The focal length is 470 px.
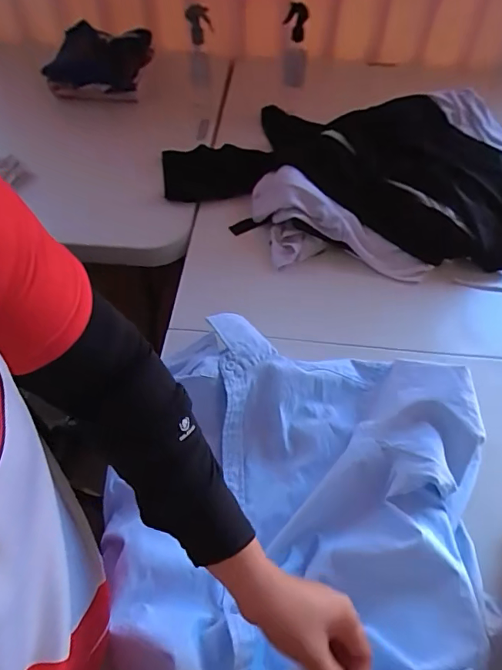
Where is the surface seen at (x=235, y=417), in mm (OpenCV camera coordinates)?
(-20, 103, 588)

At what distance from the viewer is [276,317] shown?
83.7 cm

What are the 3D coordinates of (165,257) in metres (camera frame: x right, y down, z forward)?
(-0.155, -0.140, 0.843)

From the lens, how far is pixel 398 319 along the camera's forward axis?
0.798 meters

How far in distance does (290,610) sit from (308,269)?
0.556 m

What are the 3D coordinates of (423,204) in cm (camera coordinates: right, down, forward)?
(28.4, -21.6, 77.3)

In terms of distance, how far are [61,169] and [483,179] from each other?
82.3 cm

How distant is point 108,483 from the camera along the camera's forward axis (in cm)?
56.1

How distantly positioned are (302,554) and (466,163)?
68.4 cm

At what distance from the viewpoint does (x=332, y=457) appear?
58.0 centimetres

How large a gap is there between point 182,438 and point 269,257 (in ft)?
1.635

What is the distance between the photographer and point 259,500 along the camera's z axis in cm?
55.5

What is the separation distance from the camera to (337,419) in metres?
0.611

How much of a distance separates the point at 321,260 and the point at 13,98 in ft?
2.494

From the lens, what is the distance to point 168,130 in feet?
3.320

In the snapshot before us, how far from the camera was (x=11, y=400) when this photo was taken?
0.854 feet

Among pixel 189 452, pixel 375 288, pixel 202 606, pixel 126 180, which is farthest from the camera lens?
pixel 126 180

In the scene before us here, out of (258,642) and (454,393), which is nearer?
(258,642)

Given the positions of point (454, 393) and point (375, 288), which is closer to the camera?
point (454, 393)

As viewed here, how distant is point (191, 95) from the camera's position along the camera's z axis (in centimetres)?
117.3

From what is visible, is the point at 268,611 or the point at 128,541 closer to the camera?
the point at 268,611

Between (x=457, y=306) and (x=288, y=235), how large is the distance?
31.0cm

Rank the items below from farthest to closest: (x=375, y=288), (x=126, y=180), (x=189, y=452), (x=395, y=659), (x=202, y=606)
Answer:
(x=126, y=180) → (x=375, y=288) → (x=202, y=606) → (x=395, y=659) → (x=189, y=452)
